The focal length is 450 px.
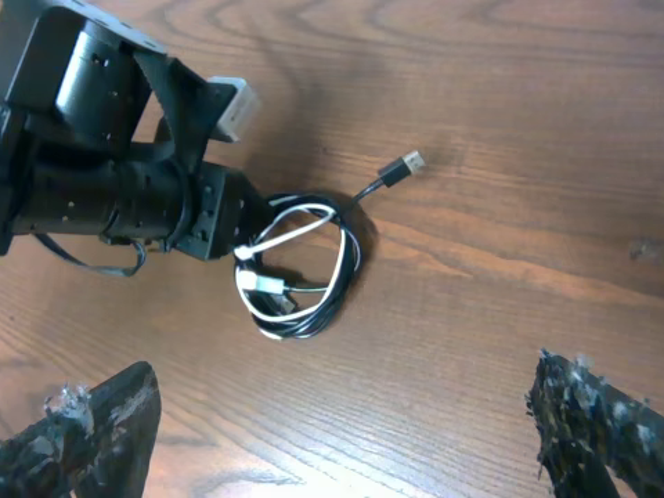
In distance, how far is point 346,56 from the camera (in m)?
0.446

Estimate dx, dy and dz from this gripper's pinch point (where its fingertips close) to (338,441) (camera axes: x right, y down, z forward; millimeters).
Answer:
(4, 110, 242)

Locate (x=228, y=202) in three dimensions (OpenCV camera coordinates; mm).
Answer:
(-71, -32, 309)

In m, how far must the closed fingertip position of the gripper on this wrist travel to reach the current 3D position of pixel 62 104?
0.214

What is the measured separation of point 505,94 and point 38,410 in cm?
52.9

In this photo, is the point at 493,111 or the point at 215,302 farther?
the point at 215,302

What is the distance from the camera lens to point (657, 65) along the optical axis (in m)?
0.340

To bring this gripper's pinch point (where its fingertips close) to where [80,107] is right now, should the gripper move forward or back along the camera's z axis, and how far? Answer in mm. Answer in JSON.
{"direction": "forward", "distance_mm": 130}

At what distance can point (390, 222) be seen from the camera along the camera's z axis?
0.376 metres

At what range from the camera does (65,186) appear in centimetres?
24.1

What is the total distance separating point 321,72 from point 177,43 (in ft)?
0.688

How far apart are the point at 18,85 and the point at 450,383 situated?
12.23 inches

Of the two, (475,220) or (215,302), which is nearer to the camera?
(475,220)

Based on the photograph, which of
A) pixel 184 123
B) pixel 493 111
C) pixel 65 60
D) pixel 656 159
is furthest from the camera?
pixel 493 111

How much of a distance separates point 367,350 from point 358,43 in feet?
0.984

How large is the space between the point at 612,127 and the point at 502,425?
0.236 metres

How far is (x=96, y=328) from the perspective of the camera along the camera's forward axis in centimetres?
44.9

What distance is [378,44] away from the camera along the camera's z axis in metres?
0.437

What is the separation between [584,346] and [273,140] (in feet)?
1.055

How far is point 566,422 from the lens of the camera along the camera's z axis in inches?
3.67

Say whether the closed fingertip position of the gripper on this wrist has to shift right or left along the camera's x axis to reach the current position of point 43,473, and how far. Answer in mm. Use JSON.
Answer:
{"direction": "left", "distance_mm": 45}

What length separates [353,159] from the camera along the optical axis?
407 millimetres

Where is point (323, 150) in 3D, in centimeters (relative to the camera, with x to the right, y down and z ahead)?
(-0.8, -9.3, 42.1)

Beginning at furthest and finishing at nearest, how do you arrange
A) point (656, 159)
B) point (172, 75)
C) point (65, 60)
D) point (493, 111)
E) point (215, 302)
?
point (215, 302)
point (493, 111)
point (656, 159)
point (172, 75)
point (65, 60)

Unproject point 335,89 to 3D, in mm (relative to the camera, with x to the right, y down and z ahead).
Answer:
(3, -156, 438)

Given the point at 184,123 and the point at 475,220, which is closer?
the point at 184,123

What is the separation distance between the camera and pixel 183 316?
0.418 metres
